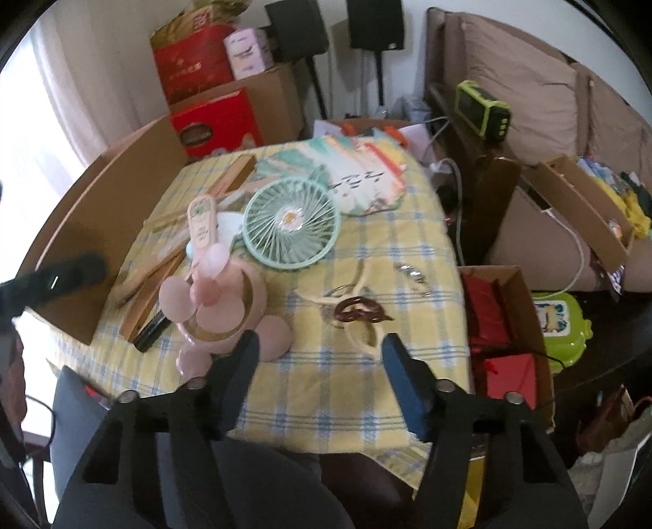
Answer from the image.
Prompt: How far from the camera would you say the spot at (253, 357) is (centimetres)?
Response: It's about 10.0 cm away.

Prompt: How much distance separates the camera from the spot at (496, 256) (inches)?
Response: 16.9 in or so.

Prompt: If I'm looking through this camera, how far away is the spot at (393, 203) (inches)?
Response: 9.8 in.

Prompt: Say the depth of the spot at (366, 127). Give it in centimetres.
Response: The camera is 65.2 cm from the spot at (366, 127).

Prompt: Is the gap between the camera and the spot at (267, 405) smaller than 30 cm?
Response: Yes

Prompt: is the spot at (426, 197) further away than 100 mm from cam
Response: Yes

